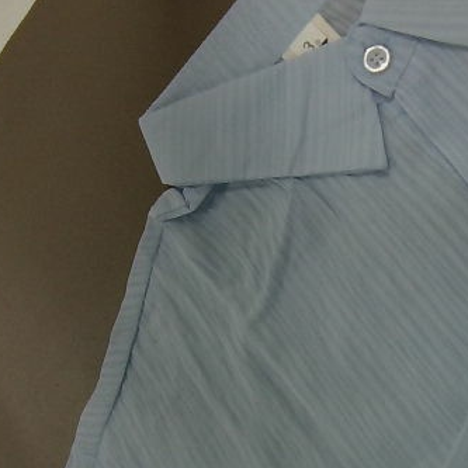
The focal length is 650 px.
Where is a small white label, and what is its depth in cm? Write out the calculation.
Location: (319, 31)
Edge pixels: (297, 57), (329, 25)
Size in the image = √((329 − 297)² + (57 − 25)²) = 45 px
Actual size ≈ 2.0 cm
Depth = focal length × actual size / size in the image = 650 × 2.0 / 45 = 28.9 cm
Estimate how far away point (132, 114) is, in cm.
34.8
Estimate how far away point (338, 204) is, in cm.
29.1
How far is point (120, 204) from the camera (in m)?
0.351
